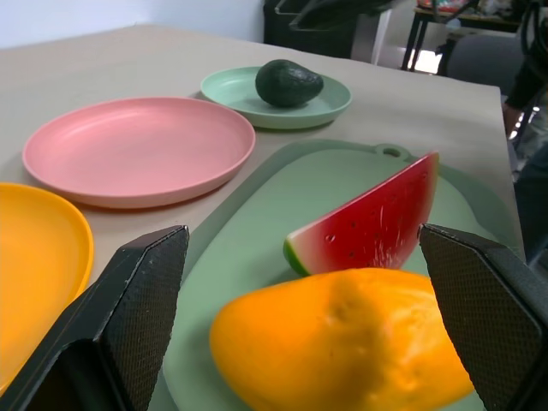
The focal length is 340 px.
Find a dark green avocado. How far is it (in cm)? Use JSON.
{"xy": [289, 83], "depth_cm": 38.9}
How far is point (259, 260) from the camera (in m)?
0.206
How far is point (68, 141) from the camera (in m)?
0.311
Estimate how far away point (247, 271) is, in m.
0.198
